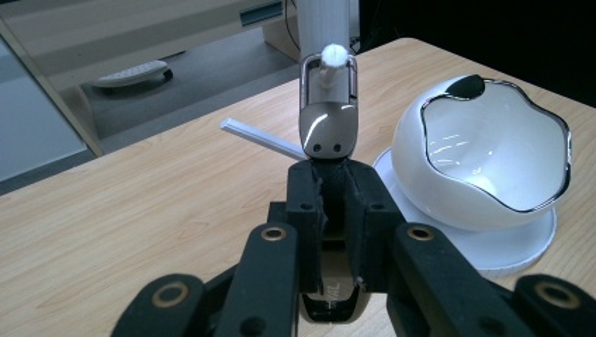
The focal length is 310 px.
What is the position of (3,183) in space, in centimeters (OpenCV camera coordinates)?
(-120.9, 6.0, 124.3)

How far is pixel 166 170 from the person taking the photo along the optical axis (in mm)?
375

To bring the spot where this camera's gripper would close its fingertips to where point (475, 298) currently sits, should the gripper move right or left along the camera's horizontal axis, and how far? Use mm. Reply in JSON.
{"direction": "right", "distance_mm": 21}

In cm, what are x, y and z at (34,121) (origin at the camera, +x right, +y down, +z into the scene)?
(-103.3, -18.5, 118.5)

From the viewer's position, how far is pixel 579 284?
242mm

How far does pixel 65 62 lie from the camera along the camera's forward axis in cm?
115.8

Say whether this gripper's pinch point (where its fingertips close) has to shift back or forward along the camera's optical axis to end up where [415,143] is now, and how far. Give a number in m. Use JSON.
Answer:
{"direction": "forward", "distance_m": 0.121}

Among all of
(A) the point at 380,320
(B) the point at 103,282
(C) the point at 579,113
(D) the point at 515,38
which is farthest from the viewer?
(D) the point at 515,38

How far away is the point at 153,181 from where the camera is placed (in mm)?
362

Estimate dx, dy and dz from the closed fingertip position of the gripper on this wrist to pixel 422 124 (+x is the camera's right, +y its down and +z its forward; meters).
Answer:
(0.084, -0.041, 0.117)

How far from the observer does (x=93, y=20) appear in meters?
1.131

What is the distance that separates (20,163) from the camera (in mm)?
1240

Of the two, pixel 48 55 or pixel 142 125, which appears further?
pixel 142 125

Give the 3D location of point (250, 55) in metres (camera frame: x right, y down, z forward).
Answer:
(-0.319, -0.765, 2.054)

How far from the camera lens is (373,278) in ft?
0.274

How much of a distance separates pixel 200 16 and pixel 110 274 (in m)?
1.322

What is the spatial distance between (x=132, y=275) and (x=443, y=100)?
0.311 metres

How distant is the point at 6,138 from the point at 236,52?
4.418 feet

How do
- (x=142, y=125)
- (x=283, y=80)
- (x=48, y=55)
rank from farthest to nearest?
(x=283, y=80), (x=142, y=125), (x=48, y=55)

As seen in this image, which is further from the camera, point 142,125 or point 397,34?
point 142,125

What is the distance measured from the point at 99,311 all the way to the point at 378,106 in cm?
39.6

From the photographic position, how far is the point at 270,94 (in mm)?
480

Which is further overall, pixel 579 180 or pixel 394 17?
pixel 394 17

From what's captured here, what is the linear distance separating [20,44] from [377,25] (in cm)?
137.5

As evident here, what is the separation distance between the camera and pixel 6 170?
122.6 centimetres

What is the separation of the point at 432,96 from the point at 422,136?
0.130ft

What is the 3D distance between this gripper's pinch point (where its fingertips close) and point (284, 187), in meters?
0.227
